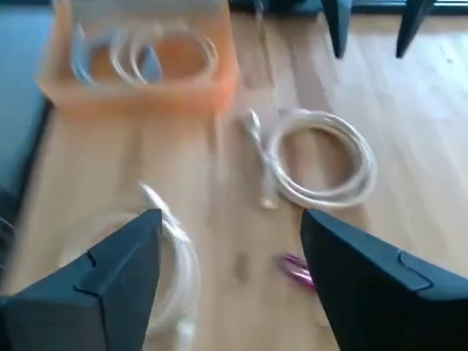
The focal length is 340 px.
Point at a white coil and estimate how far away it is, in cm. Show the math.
Pixel: (346, 195)
Endpoints: (261, 159), (374, 157)
Apparent size = √((374 − 261)² + (159 − 157)²) = 113 px
Real size ≈ 14.6 cm
Depth = focal length × real size / apparent size = 340 × 14.6 / 113 = 43.9 cm
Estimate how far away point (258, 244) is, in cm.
38.2
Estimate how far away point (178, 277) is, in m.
0.356
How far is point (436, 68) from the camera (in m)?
0.532
